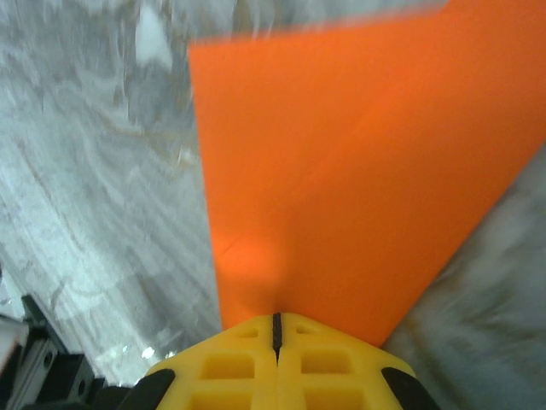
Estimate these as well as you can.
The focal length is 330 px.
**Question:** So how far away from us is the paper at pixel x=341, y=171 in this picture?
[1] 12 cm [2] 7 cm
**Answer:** [2] 7 cm

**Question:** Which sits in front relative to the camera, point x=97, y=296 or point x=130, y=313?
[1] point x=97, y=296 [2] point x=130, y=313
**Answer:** [2] point x=130, y=313

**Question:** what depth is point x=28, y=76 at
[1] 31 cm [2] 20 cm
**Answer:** [2] 20 cm

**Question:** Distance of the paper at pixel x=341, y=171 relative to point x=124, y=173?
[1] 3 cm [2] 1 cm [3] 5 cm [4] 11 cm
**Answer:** [4] 11 cm

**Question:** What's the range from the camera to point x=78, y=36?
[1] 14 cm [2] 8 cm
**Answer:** [1] 14 cm

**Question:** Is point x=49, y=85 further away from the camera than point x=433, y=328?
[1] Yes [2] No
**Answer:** [1] Yes

